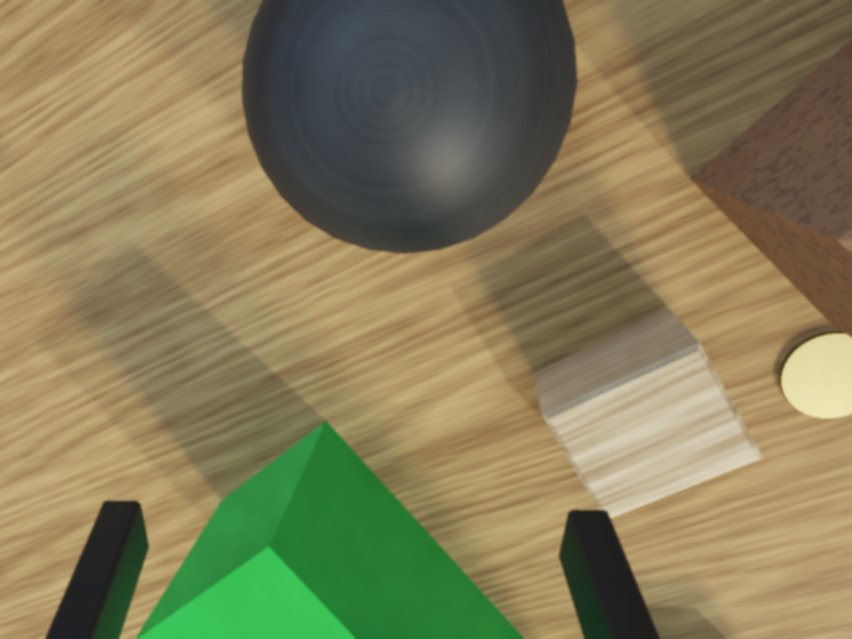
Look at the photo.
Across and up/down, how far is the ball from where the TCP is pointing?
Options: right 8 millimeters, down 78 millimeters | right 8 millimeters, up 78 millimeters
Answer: right 8 millimeters, up 78 millimeters
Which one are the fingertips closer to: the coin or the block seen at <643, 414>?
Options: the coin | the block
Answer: the block
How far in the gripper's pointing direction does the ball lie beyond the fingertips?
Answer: 21 millimeters.
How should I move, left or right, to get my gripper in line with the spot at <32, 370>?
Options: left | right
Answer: left
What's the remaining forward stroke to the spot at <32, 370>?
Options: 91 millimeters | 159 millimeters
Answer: 91 millimeters
